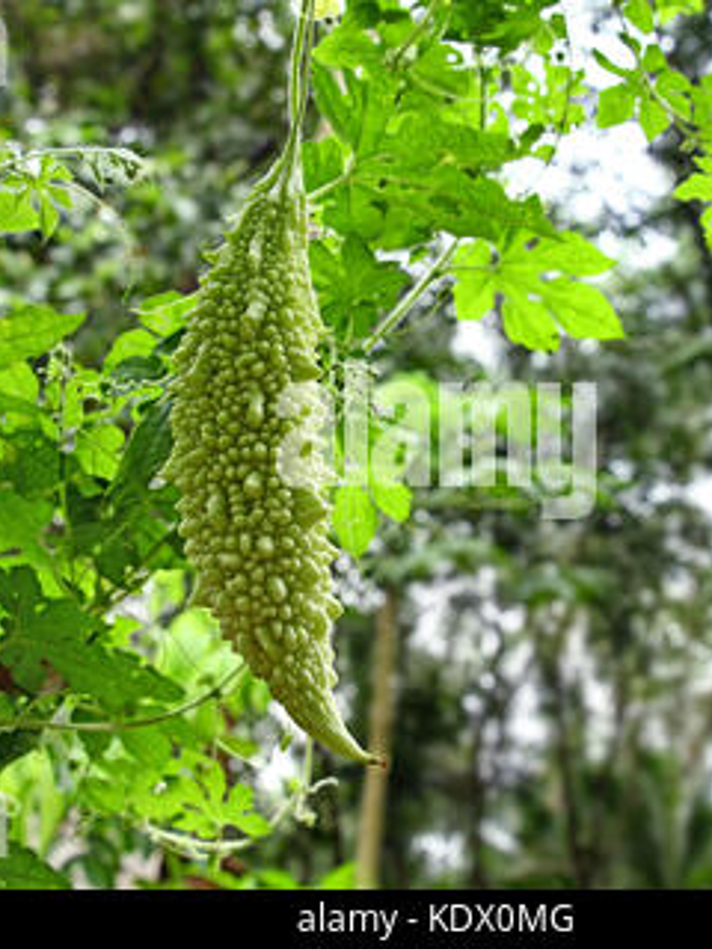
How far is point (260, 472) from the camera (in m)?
0.559
